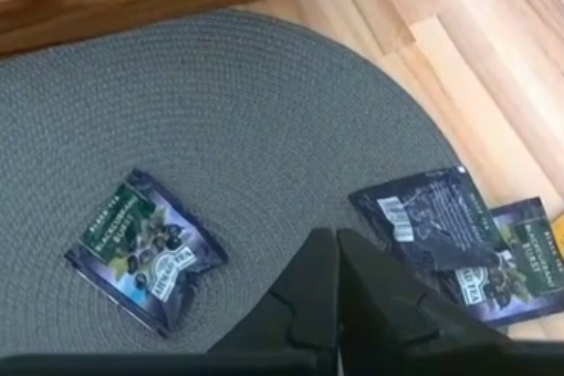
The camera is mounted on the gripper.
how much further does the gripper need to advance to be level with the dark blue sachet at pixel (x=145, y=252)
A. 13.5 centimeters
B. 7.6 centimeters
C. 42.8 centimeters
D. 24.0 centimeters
A
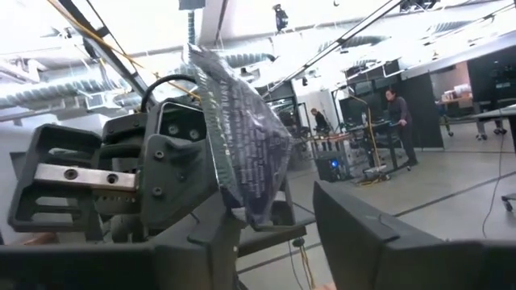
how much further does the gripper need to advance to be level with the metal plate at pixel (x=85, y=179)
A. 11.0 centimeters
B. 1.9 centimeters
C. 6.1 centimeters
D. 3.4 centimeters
D
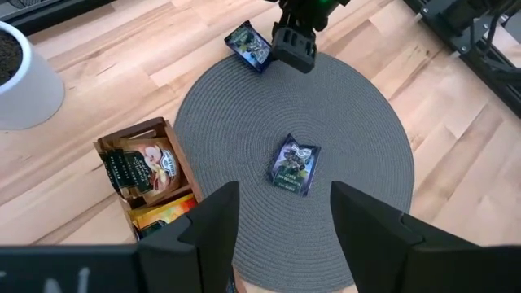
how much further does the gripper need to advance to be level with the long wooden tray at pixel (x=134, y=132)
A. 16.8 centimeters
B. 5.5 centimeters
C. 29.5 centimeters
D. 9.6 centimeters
A
